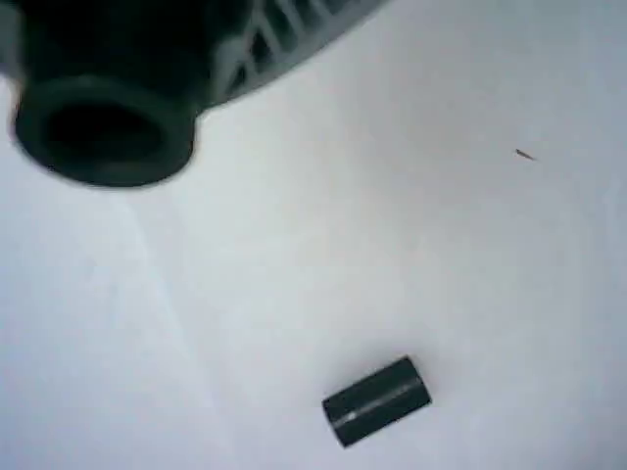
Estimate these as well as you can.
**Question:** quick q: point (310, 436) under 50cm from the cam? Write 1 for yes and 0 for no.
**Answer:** 1

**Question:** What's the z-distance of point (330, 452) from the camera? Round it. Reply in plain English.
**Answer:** Point (330, 452) has a depth from the camera of 25cm.

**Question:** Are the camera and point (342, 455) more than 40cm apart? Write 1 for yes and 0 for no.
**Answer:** 0

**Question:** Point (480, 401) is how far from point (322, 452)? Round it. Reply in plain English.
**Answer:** The real-world distance between point (322, 452) and point (480, 401) is approximately 9cm.

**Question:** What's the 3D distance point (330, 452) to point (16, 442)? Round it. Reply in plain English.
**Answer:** In the real scene, point (330, 452) and point (16, 442) are separated by 19cm, point to point.

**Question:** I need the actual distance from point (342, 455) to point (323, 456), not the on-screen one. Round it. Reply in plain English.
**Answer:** A string stretched from point (342, 455) to point (323, 456) would measure 1cm.

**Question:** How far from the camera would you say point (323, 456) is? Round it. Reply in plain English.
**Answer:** The scene depth at point (323, 456) is 25cm.

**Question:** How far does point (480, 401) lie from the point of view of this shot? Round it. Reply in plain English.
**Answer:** The camera is separated from point (480, 401) by 25cm.

